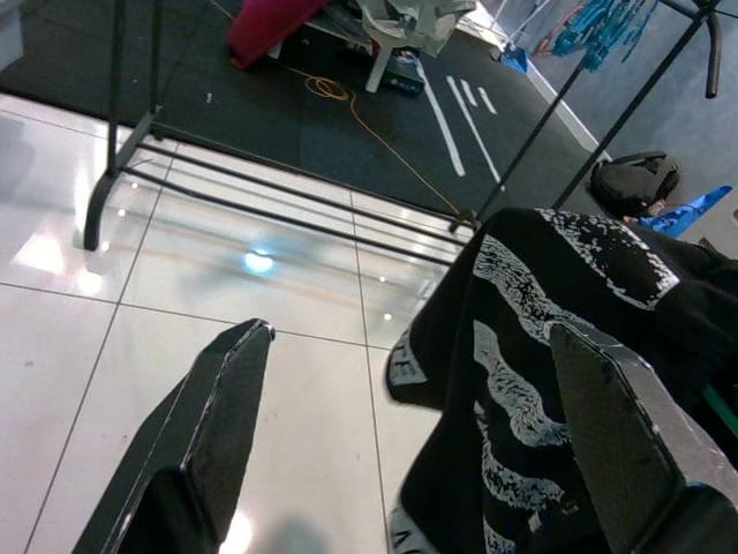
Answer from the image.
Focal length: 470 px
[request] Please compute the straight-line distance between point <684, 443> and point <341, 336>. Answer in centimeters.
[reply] ~98.8 centimetres
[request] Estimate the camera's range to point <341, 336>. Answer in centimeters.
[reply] ~104.4 centimetres
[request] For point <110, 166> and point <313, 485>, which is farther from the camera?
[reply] point <110, 166>
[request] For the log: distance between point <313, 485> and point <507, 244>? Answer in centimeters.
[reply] ~60.5 centimetres
